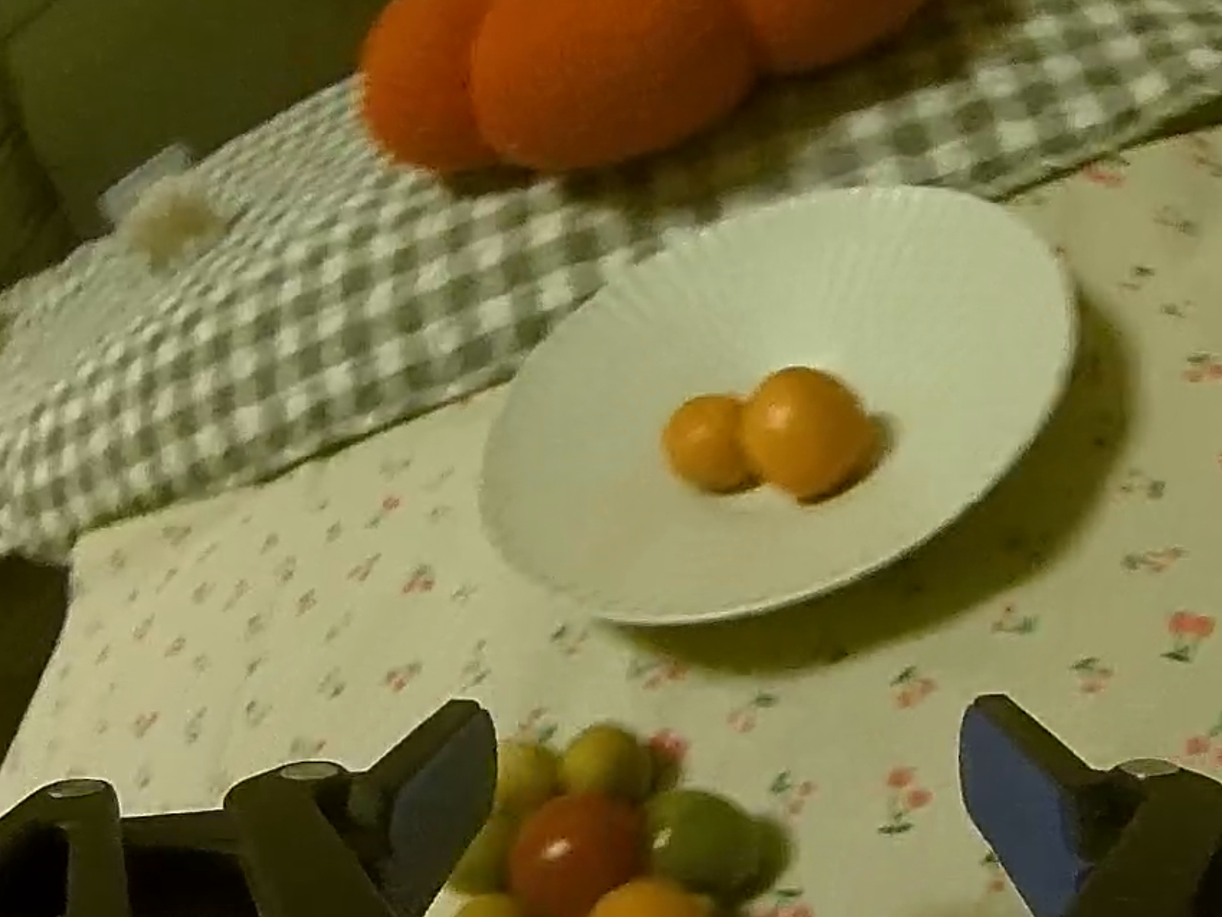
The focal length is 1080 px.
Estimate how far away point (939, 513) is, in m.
0.29
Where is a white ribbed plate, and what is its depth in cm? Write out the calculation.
Position in the image: (931, 301)
Edge pixels: (496, 546), (1060, 264)
Size in pixels = sqrt((1060 - 496)**2 + (546 - 264)**2) = 631 px
Actual size ~ 20.8 cm
Depth = focal length * actual size / size in pixels = 1080 * 20.8 / 631 = 35.6 cm
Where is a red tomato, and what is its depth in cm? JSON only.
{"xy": [580, 847], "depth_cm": 26.2}
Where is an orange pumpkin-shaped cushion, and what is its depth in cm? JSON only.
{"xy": [612, 46], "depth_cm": 42.9}
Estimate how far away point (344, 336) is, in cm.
51.2
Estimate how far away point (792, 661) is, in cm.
31.4
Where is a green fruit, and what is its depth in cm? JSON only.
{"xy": [700, 839], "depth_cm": 25.6}
